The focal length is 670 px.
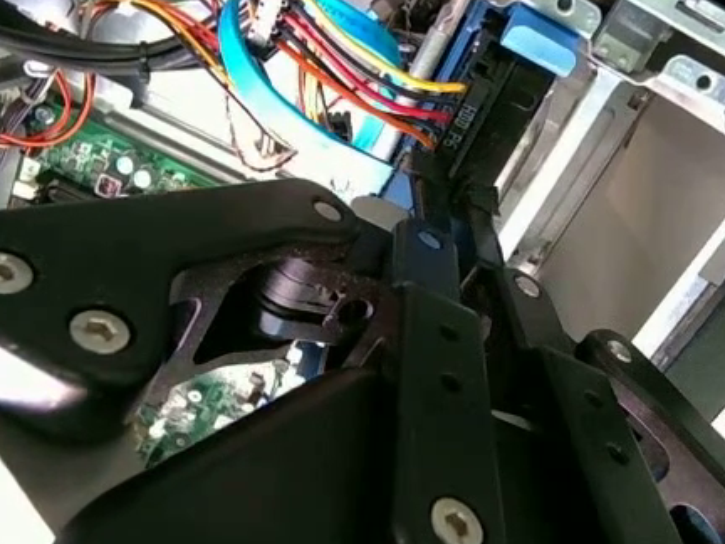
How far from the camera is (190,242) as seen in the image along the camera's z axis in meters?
0.089

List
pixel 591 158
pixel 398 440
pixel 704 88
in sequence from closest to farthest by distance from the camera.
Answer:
1. pixel 398 440
2. pixel 704 88
3. pixel 591 158

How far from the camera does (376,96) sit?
0.527ft

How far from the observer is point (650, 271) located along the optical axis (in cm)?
21.5

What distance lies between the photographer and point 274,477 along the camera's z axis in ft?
0.228

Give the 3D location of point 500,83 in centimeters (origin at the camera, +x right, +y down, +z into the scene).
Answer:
(3.3, -4.5, 15.5)

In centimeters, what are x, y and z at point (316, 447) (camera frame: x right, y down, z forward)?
(-0.5, 2.0, 7.5)

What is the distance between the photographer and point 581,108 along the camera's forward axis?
0.154 m

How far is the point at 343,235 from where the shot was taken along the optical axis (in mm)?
110

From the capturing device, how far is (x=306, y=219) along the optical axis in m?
0.106

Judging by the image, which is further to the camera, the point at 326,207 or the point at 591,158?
the point at 591,158

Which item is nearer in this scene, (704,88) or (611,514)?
(611,514)

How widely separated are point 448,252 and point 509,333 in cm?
1.8

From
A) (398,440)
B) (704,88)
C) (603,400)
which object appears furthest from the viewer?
(704,88)

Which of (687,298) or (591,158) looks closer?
(687,298)

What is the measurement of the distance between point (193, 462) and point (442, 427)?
0.027m

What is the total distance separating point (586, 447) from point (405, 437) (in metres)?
0.026

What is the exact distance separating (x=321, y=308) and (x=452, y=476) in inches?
1.88

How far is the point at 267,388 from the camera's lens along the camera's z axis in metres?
0.373

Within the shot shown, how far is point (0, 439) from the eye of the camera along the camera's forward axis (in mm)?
68

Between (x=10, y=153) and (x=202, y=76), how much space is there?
105 mm

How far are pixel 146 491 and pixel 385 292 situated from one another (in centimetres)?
5.1

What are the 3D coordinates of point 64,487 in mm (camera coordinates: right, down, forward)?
(-29, 21, 67)
